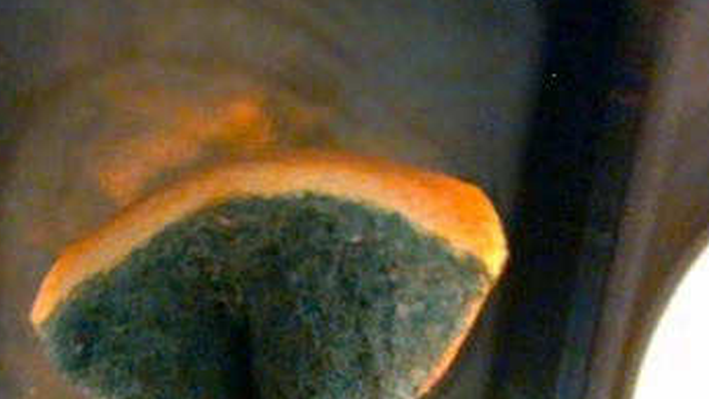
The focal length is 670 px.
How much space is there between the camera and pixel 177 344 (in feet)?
0.31

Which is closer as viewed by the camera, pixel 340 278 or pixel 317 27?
pixel 340 278

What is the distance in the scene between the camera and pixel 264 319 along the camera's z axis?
0.09 m

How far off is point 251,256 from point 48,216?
4.94 inches

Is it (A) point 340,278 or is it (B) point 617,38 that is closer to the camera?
(A) point 340,278

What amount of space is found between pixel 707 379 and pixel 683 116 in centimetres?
8.1

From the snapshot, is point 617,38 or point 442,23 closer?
point 617,38

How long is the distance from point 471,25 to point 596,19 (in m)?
0.04

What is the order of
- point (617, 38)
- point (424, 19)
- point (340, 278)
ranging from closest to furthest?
point (340, 278)
point (617, 38)
point (424, 19)

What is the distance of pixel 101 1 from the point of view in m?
0.19

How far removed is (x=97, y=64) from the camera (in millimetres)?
191

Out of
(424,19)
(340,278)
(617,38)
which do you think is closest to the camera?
(340,278)

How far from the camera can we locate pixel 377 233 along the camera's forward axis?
0.10 m

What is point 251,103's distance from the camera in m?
0.20

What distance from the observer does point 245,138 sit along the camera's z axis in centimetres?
19.7

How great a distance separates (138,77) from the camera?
0.19 m

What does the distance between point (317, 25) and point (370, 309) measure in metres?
0.12

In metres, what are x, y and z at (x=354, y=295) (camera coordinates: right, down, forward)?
(0.000, 0.014, 0.097)

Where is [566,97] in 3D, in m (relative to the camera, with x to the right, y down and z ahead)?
(0.058, -0.028, 0.191)

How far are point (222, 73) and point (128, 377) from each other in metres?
0.12

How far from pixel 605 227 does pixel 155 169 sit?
0.412 feet

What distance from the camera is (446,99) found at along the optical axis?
0.20 meters

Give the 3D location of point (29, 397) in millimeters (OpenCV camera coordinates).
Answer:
(-103, 63, 201)
